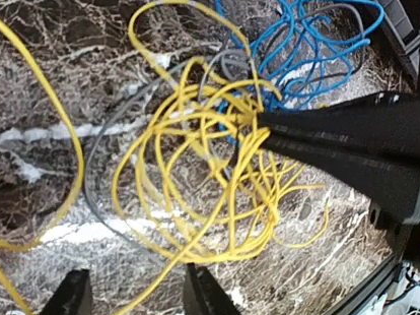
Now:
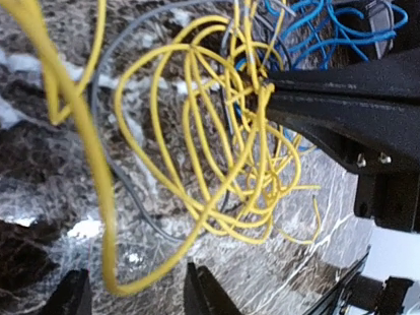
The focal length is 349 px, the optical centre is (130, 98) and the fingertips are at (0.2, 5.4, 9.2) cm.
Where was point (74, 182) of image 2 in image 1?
[93, 208]
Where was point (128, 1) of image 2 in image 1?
[109, 63]
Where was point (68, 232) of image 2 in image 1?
[96, 245]
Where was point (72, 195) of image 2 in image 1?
[93, 218]
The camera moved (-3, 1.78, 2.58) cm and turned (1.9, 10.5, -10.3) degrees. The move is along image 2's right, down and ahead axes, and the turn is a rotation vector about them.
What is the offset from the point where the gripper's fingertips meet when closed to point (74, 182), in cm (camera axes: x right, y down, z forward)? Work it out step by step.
Same point in image 1: (93, 208)
Lens distortion: small
Without the rotation = (93, 208) rotated by (-1.9, -10.5, 10.3) degrees = (4, 211)
Shift in x = 4 - 74 = -70 px
Pixels from centre = 4 - 130 = -126 px
Depth = (focal length * move right - pixels from centre * move ahead) / shift = (349 * (-3) - (-126) * 2.58) / (-70) = (-1047 - (-325.08)) / (-70) = -721.92 / (-70) = 10.3 cm
Right of the camera = (x - centre x) * depth / focal length = (74 - 130) * 10.3 / 349 = -1.7 cm
Down from the camera = (y - centre y) * depth / focal length = (182 - 98) * 10.3 / 349 = 2.5 cm
From the fingertips = (right, down, depth) - fingertips = (-1.7, 2.5, 10.3) - (0.2, 5.4, 9.2) = (-1.9, -2.9, 1.1) cm
Would the fingertips close on that exact spot? no
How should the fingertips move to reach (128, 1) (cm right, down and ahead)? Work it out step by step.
Same point in image 1: (109, 63)
Lens distortion: small
Without the rotation = (109, 63) rotated by (-1.9, -10.5, 10.3) degrees = (50, 65)
Shift in x = 50 - 128 = -78 px
Pixels from centre = 50 - 130 = -80 px
Depth = (focal length * move right - pixels from centre * move ahead) / shift = (349 * (-3) - (-80) * 2.58) / (-78) = (-1047 - (-206.4)) / (-78) = -840.6 / (-78) = 10.8 cm
Right of the camera = (x - centre x) * depth / focal length = (128 - 130) * 10.8 / 349 = -0.1 cm
Down from the camera = (y - centre y) * depth / focal length = (1 - 98) * 10.8 / 349 = -3.0 cm
From the fingertips = (right, down, depth) - fingertips = (-0.1, -3.0, 10.8) - (0.2, 5.4, 9.2) = (-0.3, -8.4, 1.6) cm
Would the fingertips close on that exact spot? no
